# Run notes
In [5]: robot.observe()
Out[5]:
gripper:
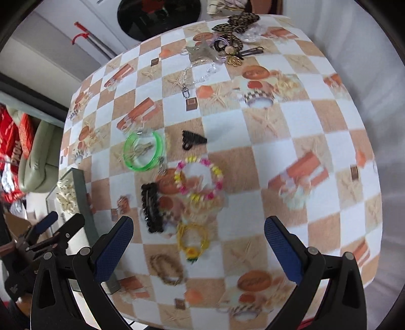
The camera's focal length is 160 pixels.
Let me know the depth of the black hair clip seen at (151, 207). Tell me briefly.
23.3 centimeters.
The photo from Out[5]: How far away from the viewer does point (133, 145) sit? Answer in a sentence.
I'd say 27.2 centimeters.
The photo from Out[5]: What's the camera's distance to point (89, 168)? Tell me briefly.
Roughly 30.0 centimeters.
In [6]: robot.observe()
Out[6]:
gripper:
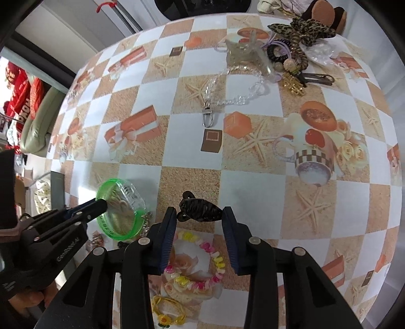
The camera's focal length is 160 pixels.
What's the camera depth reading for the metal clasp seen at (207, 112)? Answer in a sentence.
It's 16.6 centimeters away.
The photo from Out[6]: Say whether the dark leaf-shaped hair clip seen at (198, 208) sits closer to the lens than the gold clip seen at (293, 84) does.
Yes.
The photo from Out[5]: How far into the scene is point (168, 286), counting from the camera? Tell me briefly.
21.6 centimeters from the camera.
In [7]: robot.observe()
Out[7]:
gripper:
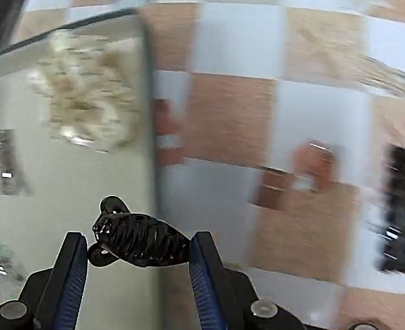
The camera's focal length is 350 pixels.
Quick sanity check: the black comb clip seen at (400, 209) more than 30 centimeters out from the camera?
No.
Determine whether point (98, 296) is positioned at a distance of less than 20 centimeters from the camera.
No.
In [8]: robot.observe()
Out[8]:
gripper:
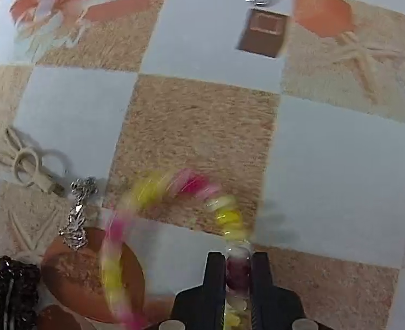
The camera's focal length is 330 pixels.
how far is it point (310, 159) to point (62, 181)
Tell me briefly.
~11.4 centimeters
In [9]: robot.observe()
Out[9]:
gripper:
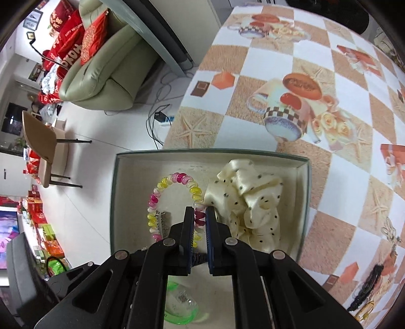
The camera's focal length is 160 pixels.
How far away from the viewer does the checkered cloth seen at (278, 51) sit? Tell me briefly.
About 15.1 centimeters.
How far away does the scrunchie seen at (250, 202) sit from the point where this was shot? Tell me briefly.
10.2 centimeters from the camera.
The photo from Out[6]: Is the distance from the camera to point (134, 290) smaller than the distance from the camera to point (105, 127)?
Yes.
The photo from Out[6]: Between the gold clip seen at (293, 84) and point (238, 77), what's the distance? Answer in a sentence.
It's about 7.2 centimeters.
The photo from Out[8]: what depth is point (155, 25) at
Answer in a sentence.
That's 15.8 centimeters.
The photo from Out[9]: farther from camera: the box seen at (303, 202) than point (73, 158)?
No.
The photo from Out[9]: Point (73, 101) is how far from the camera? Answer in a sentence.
Its depth is about 81.8 centimeters.
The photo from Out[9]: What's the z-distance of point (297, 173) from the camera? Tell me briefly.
13.0 centimeters from the camera.
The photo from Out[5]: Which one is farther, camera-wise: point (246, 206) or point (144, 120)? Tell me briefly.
Probably point (144, 120).
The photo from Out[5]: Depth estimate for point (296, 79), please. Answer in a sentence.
Its depth is about 20.9 centimeters.
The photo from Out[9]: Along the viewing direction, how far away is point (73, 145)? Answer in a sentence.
Its depth is about 138.6 centimeters.
